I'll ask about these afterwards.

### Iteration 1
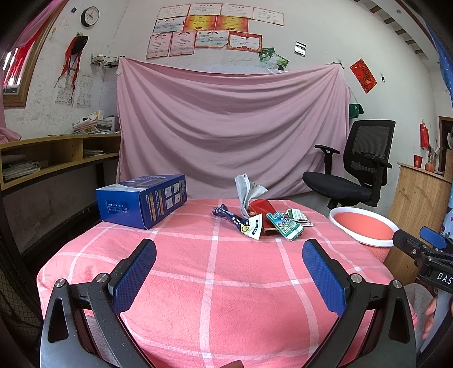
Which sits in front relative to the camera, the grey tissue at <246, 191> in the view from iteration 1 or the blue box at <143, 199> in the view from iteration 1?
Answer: The blue box is nearer the lens.
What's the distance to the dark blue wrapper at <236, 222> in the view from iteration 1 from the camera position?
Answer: It's about 31.2 centimeters away.

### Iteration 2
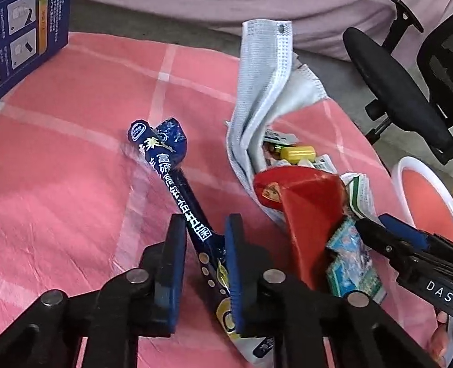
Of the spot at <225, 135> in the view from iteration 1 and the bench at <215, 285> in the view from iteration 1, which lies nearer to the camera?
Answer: I'd say the bench at <215, 285> in the view from iteration 1.
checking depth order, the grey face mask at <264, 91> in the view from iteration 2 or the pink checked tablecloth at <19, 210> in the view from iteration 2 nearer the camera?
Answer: The pink checked tablecloth sits closer.
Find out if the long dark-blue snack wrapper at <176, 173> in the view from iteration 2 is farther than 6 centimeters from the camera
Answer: yes
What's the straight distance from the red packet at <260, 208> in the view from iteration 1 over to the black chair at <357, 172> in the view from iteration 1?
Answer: I get 114.9 centimeters.
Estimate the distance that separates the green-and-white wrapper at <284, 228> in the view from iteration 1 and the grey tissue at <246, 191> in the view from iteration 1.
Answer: roughly 14.7 centimeters
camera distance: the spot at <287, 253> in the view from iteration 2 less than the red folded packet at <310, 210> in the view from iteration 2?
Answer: no
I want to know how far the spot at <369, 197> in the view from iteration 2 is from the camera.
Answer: That's 23.8 centimeters.
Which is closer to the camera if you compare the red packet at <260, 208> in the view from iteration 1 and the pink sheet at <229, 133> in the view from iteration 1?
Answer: The red packet is nearer.
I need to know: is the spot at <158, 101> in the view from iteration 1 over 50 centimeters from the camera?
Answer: yes
